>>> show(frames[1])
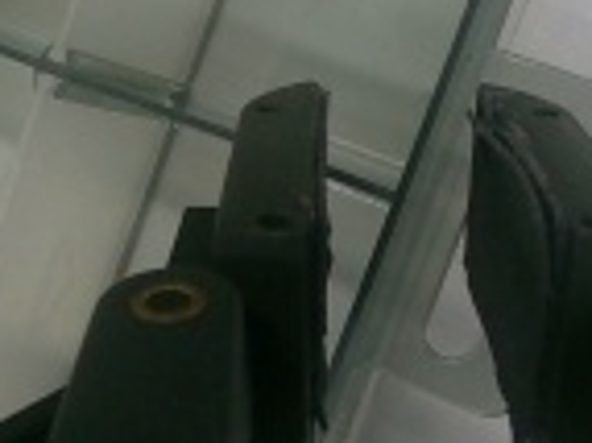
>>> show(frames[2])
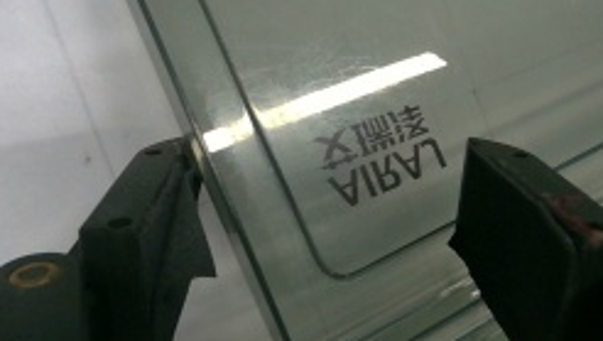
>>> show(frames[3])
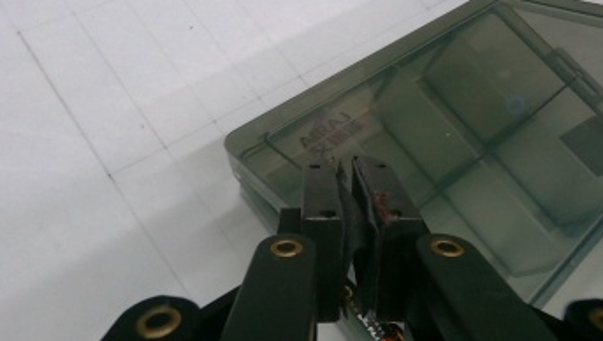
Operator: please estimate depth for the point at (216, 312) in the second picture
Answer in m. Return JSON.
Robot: {"answer_m": 0.112}
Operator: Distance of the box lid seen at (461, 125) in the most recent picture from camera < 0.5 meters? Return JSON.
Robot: {"answer": true}
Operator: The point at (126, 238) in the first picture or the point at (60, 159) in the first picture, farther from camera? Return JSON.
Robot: {"answer": "point at (126, 238) in the first picture"}
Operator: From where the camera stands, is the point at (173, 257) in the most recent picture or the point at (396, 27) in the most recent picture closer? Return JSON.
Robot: {"answer": "point at (173, 257) in the most recent picture"}
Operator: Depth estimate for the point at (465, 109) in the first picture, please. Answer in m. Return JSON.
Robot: {"answer_m": 0.092}
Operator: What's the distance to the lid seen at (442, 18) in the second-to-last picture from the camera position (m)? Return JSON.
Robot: {"answer_m": 0.137}
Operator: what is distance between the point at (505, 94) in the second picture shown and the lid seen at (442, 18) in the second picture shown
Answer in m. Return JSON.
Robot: {"answer_m": 0.027}
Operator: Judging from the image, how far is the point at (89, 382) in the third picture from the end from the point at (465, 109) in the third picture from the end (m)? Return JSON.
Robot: {"answer_m": 0.048}
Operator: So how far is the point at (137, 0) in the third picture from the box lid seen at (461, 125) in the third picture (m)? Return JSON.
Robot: {"answer_m": 0.216}
